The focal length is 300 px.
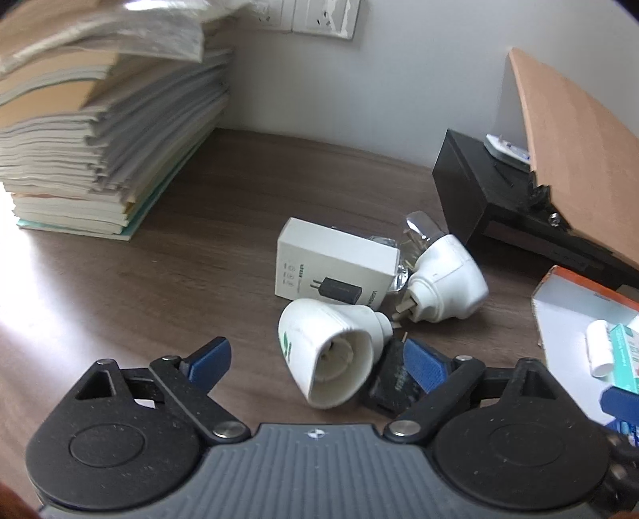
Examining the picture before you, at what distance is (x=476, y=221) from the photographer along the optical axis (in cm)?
24.5

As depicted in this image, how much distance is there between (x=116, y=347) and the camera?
17.1 cm

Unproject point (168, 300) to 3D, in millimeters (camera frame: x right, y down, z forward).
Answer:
(-113, 21, 204)

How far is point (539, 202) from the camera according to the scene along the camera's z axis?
0.714 feet

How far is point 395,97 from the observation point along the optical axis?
14.08 inches

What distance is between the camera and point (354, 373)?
0.160m

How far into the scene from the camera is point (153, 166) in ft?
0.777

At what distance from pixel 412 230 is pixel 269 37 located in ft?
1.114

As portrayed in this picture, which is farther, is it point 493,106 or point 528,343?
point 493,106

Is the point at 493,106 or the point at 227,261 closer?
the point at 227,261

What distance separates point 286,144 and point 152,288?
0.937 ft

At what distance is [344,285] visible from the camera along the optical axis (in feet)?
0.628

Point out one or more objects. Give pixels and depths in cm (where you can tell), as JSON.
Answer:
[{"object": "wall sockets", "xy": [320, 16], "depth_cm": 28.4}, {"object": "table", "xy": [35, 320]}]

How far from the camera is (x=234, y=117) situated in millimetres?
417

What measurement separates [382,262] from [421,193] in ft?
0.733

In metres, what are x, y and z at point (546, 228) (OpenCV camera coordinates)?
(0.218, -0.042, 0.222)

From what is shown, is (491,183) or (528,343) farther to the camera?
(491,183)

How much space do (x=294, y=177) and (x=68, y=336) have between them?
28.7 centimetres
